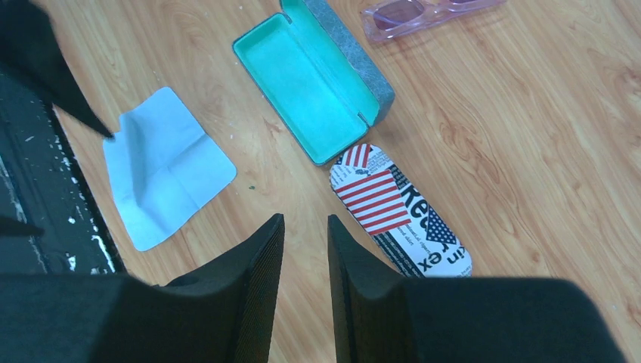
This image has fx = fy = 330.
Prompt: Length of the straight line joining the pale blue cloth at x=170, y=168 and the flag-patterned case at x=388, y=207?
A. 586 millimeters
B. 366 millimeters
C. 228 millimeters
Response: C

